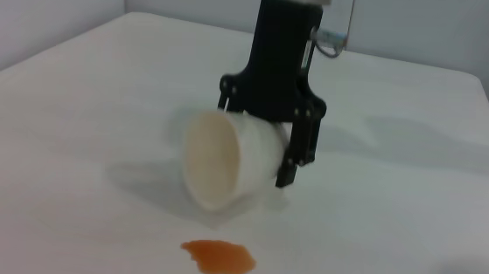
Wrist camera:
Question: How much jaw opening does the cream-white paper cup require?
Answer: 79 millimeters

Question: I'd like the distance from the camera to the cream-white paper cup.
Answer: 416 millimeters

